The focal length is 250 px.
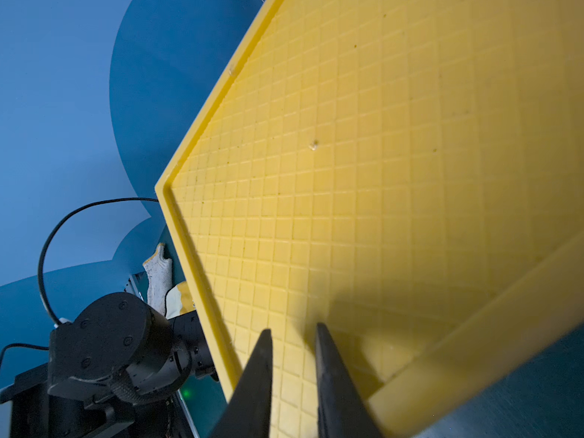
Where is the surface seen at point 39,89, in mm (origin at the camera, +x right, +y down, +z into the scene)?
(-428, -204, 404)

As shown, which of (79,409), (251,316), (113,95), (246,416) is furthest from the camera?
(113,95)

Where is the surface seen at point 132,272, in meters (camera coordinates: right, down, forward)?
(-0.477, 0.149, 0.742)

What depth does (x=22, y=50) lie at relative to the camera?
36.9 cm

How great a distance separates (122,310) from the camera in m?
0.197

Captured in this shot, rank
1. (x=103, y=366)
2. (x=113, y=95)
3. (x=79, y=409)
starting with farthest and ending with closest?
(x=113, y=95), (x=79, y=409), (x=103, y=366)

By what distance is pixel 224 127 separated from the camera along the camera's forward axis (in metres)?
0.165

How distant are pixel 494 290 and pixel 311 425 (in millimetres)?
78

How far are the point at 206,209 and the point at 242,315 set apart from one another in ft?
0.223

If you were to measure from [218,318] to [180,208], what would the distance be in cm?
8.1

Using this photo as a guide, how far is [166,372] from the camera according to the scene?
225 millimetres

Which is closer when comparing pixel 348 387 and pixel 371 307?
pixel 348 387

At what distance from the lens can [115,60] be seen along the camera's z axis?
455 mm

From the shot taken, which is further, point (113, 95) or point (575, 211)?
point (113, 95)

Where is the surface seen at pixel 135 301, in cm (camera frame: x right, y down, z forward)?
(-12.3, 6.0, 19.6)

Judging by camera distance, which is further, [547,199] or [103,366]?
[103,366]

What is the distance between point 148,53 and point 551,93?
0.616m

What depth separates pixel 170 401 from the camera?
47.3 centimetres

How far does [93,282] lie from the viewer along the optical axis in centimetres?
67.6

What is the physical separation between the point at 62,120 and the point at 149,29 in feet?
0.750

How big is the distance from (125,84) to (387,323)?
0.609 meters

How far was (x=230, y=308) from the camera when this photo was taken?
13.7cm

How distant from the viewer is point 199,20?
0.518m
